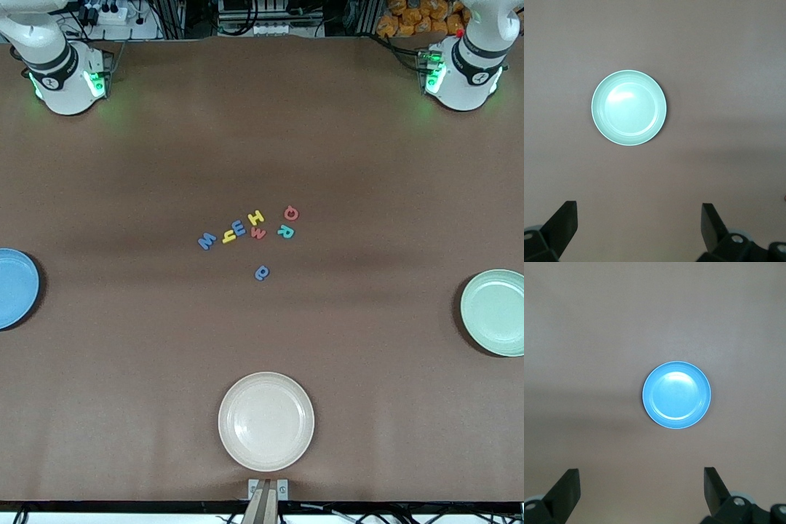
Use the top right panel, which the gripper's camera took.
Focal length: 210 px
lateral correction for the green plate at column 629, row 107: left: 5.5 cm
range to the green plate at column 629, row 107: 58.1 cm
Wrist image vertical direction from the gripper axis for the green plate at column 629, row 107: up
